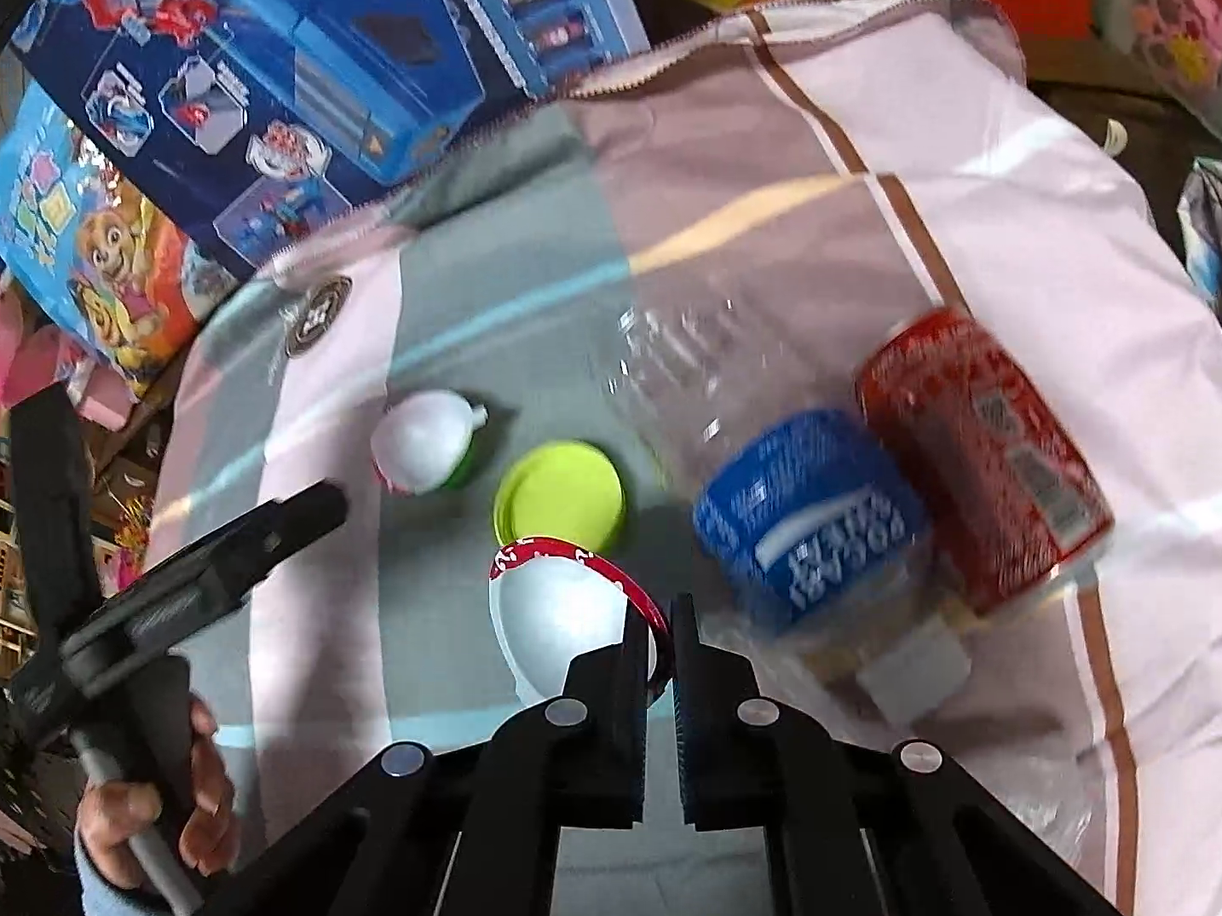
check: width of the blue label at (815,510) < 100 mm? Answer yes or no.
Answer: yes
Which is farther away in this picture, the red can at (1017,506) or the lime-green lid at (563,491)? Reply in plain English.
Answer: From the camera's viewpoint, the farther of the red can at (1017,506) and the lime-green lid at (563,491) is the lime-green lid.
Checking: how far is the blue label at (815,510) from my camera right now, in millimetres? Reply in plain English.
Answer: Seen from the camera, the blue label at (815,510) lies at a depth of 127 mm.
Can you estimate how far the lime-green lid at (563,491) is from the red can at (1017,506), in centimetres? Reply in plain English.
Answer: The actual distance between the red can at (1017,506) and the lime-green lid at (563,491) is close to 16.9 cm.
